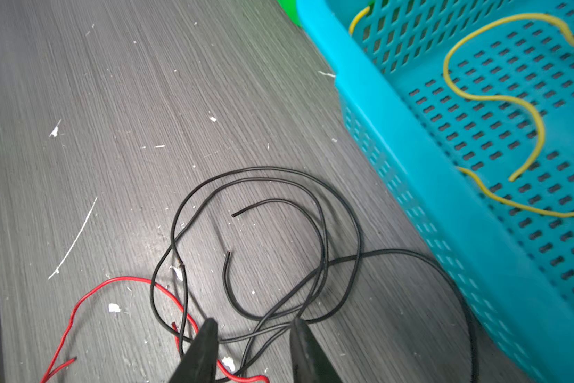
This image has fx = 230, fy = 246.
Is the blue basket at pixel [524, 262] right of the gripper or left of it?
right

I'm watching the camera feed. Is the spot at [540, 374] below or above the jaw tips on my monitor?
below

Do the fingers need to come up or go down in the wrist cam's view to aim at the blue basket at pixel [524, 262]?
up

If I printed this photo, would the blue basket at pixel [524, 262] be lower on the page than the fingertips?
no

